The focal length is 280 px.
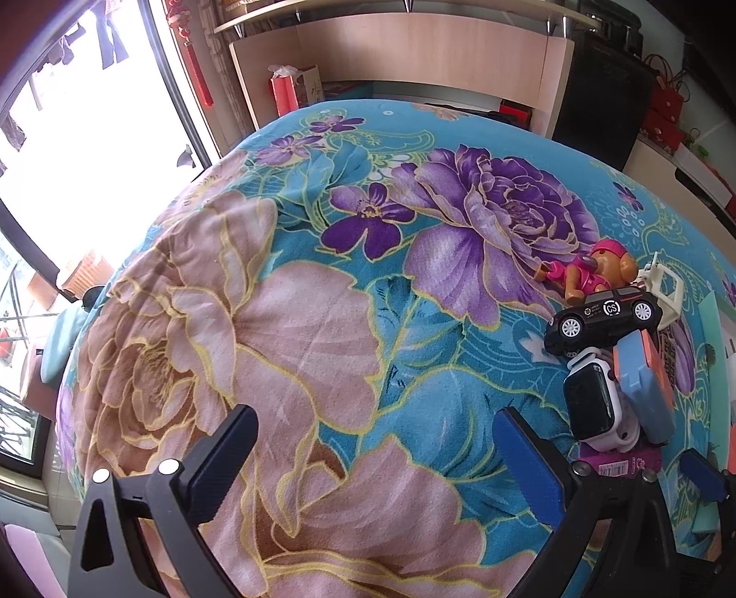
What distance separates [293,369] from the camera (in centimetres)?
14.4

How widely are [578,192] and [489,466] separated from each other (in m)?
0.268

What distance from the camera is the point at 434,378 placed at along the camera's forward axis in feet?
0.452

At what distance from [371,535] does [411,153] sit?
0.296 metres

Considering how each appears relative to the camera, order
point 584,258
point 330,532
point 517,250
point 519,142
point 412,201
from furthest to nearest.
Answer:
point 519,142 → point 412,201 → point 517,250 → point 584,258 → point 330,532

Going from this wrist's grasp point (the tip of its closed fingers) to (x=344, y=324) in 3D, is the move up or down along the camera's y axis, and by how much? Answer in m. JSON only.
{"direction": "up", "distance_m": 0.035}

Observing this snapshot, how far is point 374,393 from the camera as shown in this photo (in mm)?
136

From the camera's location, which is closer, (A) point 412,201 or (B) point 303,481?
(B) point 303,481

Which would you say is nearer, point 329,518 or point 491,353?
point 329,518

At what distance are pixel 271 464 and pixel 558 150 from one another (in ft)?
1.372

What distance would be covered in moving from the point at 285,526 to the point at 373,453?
0.199 ft

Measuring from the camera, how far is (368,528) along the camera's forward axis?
0.106 metres

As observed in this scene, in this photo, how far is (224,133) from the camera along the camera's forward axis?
99.5cm

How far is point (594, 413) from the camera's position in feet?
0.338

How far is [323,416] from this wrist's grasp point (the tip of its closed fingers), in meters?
0.026

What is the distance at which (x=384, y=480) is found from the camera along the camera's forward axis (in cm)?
11.6

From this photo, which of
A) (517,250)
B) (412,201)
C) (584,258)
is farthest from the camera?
(412,201)

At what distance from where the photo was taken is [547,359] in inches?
5.48

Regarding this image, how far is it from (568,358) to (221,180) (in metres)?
0.332

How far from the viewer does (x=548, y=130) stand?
24.34 inches

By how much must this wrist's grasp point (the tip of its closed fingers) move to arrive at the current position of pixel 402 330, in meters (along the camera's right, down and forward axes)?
(0.016, -0.031, 0.021)

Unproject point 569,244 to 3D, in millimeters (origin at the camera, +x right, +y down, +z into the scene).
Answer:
(157, -65, 180)

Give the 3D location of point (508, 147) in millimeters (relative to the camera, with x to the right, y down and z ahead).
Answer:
(151, -198, 244)

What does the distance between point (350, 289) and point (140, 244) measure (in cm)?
23.1

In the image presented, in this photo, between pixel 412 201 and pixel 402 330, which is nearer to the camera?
pixel 402 330

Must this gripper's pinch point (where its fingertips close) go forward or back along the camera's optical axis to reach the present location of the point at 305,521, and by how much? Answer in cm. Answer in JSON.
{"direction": "back", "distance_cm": 2.1}

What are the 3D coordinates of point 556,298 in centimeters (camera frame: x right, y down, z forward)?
(12.1, -1.7, 15.8)
